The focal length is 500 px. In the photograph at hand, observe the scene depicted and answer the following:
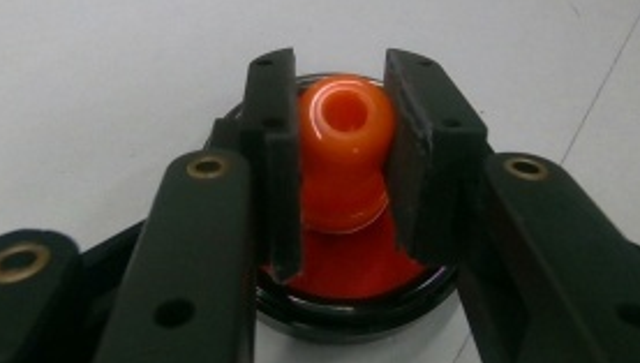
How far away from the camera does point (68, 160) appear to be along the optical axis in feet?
0.427

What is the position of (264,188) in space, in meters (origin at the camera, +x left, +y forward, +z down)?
(0.008, 0.076, 0.001)

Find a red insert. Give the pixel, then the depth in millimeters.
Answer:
(347, 271), 104 millimeters

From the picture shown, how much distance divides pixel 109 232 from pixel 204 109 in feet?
0.140

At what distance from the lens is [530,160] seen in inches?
2.93

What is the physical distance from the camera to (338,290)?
10.6 centimetres

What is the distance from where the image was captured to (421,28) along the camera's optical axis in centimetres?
16.3

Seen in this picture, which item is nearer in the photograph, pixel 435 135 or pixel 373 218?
pixel 435 135

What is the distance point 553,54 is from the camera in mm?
160

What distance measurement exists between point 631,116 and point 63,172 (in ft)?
0.529

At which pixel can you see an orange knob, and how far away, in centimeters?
(345, 137), 9.4 centimeters

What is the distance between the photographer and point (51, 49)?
14.9 centimetres

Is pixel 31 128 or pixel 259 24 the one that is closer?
pixel 31 128

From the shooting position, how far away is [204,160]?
0.074 metres

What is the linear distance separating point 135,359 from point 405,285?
0.235 feet

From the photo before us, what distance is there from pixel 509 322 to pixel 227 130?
5.2 centimetres

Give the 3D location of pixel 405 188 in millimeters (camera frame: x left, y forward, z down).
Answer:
(-15, 87, 1)

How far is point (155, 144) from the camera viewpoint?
135 millimetres

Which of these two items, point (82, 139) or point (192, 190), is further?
point (82, 139)
